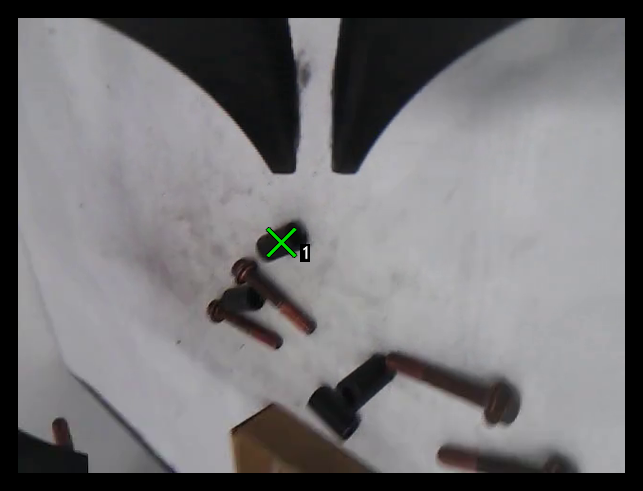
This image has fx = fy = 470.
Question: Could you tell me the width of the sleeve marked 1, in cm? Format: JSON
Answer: {"answer_cm": 1.7}

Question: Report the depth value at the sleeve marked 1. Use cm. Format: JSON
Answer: {"answer_cm": 27.9}

